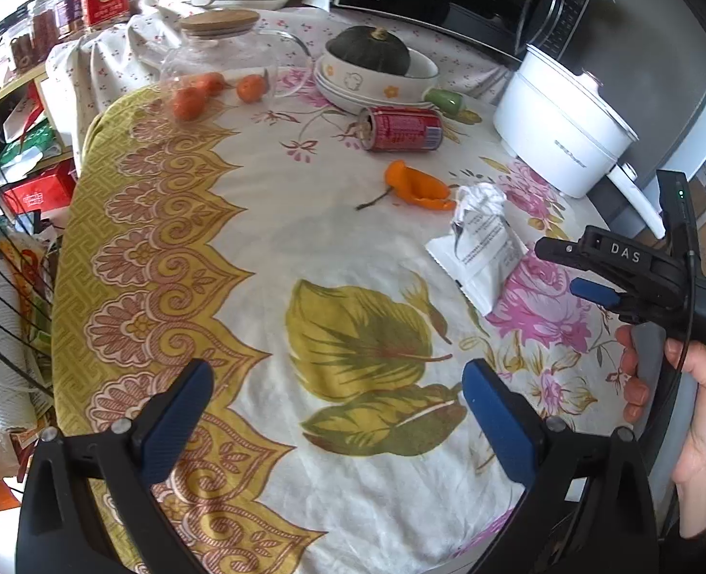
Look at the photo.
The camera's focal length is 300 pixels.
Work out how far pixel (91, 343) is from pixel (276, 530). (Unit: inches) 6.8
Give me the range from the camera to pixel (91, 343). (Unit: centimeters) 14.2
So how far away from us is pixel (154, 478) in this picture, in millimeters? 56
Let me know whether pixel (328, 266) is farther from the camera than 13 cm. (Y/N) Y
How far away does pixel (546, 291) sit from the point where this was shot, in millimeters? 263
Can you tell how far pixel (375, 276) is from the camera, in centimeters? 22.5
